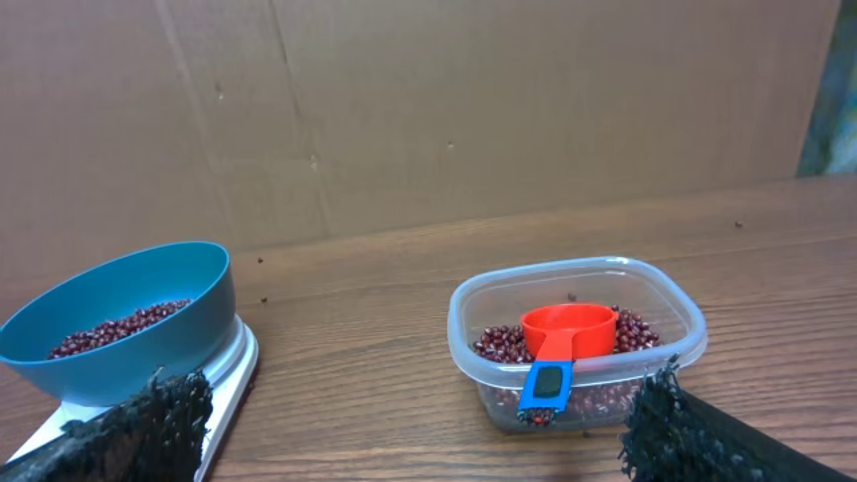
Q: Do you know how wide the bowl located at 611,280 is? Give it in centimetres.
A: roughly 15.1 cm
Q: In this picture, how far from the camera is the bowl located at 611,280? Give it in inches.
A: roughly 13.2 in
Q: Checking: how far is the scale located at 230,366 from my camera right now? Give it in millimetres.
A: roughly 360 mm
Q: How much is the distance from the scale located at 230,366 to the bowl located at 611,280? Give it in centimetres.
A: roughly 31.6 cm
